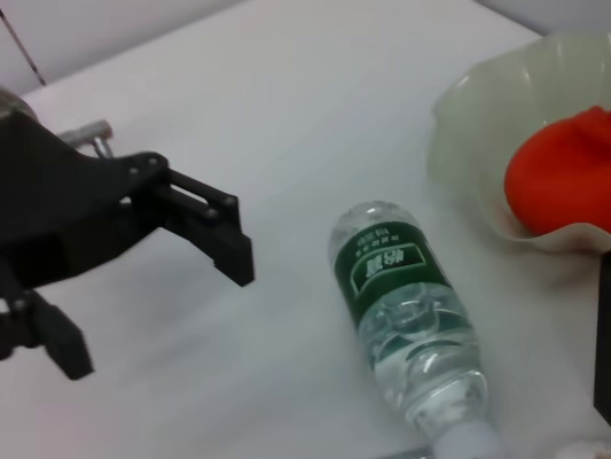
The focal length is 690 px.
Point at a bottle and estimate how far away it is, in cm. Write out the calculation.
Position in the image: (413, 327)
Edges: (371, 369), (469, 322)
Size in the image = √((469 - 371)² + (369 - 322)²) = 109 px
Physical size ≈ 5.5 cm
Depth = focal length × physical size / size in the image = 690 × 5.5 / 109 = 34.8 cm
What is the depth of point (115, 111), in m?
0.67
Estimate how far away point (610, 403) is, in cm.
33.7
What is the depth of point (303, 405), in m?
0.40
